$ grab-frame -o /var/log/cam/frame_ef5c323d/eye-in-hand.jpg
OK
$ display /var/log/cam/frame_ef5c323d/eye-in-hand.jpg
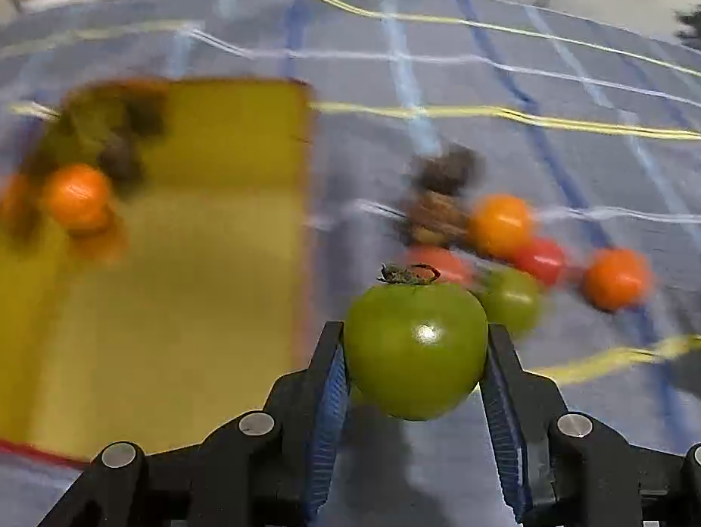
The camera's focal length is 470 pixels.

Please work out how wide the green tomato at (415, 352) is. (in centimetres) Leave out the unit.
3.6
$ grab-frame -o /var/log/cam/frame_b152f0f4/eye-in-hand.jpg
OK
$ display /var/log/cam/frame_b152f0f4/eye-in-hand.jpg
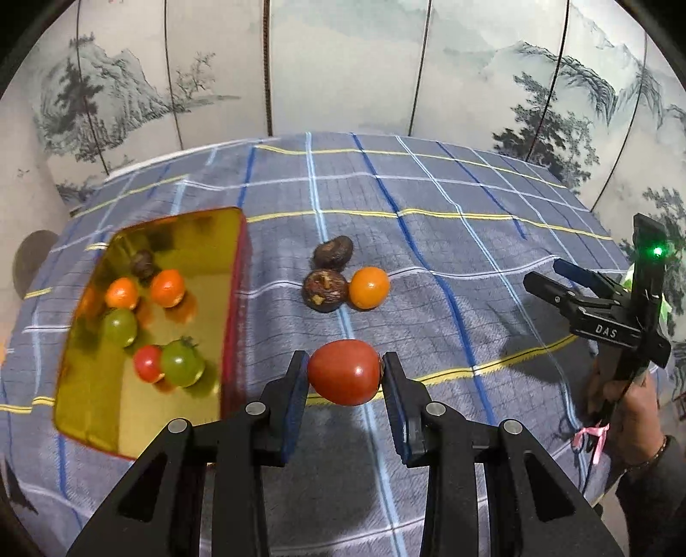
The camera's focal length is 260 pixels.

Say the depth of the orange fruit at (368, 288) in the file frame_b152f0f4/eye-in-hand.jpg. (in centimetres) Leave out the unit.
21.8
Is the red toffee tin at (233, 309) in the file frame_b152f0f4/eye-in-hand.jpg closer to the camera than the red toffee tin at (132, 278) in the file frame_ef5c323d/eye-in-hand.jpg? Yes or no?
yes
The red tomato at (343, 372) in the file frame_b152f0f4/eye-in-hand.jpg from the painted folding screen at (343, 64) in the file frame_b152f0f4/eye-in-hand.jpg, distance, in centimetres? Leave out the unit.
88.4
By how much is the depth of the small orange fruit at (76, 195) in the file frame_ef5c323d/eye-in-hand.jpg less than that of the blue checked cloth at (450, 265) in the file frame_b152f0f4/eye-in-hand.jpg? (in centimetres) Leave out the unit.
6.5
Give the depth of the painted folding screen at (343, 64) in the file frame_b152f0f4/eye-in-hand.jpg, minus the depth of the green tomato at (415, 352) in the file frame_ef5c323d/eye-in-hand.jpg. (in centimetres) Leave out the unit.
49.5
